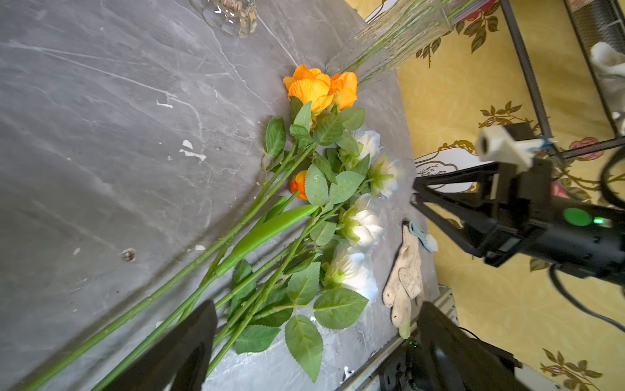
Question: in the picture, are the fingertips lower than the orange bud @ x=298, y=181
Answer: Yes.

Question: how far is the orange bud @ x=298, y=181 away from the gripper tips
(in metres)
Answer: About 0.20 m straight-line.

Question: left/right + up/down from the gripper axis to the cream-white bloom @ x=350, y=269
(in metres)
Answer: You'd move 0.05 m to the right and 0.12 m down.

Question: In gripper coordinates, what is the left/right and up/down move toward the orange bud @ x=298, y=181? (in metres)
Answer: To line the gripper up with the orange bud @ x=298, y=181 in its own frame, it should move 0.02 m to the left and 0.03 m down.

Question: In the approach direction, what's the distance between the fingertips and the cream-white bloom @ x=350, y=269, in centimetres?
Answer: Approximately 14 cm.

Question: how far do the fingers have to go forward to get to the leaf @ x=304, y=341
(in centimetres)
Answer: Estimated 6 cm.

